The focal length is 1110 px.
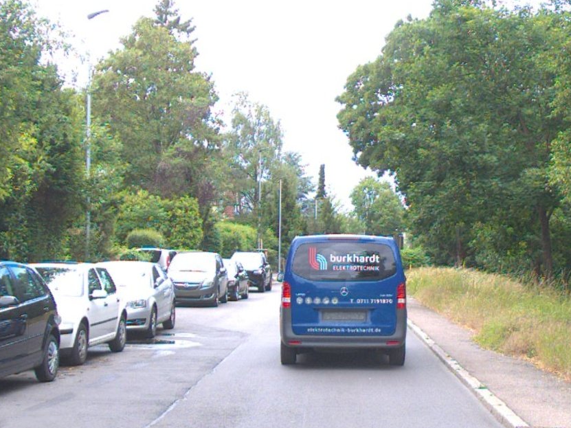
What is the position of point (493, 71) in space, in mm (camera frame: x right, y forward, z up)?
(6731, 35854, 4433)

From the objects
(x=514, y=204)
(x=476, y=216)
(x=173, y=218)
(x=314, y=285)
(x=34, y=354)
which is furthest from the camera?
(x=173, y=218)

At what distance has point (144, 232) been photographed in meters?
51.0

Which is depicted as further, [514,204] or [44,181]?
[514,204]

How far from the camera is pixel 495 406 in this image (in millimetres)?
11599

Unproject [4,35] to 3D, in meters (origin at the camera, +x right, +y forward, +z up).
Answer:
(-4.90, 20.00, 2.97)

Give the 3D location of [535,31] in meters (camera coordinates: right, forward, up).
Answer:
(7.91, 34.82, 5.48)

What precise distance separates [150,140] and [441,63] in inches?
1311

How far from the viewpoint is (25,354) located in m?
13.0

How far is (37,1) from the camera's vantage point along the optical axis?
2099 centimetres

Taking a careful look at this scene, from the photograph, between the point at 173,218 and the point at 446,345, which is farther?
the point at 173,218

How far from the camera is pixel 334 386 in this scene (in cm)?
1335

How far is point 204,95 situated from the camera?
6735cm

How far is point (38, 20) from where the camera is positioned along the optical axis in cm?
1990

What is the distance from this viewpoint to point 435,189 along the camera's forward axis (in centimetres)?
3491

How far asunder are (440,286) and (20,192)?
19.5 metres

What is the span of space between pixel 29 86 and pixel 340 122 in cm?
5735

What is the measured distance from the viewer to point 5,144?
66.6ft

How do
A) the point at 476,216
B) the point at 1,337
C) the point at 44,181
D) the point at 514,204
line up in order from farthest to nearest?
the point at 476,216, the point at 514,204, the point at 44,181, the point at 1,337

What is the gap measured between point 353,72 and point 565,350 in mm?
64494

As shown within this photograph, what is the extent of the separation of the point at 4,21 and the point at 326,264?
7.86 m

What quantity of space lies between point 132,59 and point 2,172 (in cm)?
4634

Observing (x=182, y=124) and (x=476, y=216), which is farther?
(x=182, y=124)
